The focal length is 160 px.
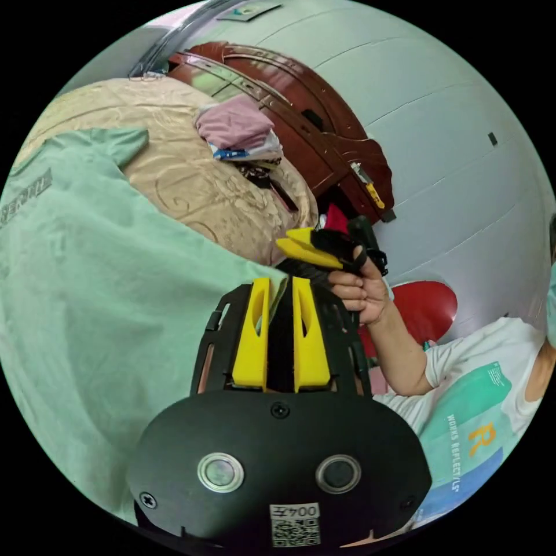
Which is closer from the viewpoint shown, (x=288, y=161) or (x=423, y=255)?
(x=288, y=161)

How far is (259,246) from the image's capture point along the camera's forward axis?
390 millimetres

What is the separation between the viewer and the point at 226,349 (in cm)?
7.1

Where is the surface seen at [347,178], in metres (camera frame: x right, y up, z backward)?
(0.382, 0.601, -0.772)

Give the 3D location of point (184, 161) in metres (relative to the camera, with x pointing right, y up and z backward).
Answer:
(-0.269, 0.339, -0.331)

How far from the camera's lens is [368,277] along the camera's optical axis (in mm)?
215

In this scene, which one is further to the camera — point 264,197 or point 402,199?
point 402,199

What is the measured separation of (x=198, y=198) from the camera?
31.8cm

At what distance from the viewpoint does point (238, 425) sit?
41mm

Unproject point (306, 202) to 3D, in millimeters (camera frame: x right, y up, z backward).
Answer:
(123, 386, -724)

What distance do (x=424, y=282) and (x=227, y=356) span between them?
1807mm

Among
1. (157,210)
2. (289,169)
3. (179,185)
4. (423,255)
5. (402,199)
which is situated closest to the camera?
(157,210)

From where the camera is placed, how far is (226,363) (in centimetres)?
6.6

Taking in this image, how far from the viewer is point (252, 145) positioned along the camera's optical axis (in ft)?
1.554

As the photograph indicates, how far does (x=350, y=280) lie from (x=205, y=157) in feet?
1.878

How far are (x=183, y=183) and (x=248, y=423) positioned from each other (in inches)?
17.41

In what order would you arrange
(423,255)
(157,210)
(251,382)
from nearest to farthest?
(251,382) < (157,210) < (423,255)

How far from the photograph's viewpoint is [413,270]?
119.5 cm

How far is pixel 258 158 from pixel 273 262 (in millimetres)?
443

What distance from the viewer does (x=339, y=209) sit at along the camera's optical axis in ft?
2.829

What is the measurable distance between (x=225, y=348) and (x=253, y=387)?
23mm

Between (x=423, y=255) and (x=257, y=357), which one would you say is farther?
(x=423, y=255)

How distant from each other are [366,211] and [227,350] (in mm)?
1067
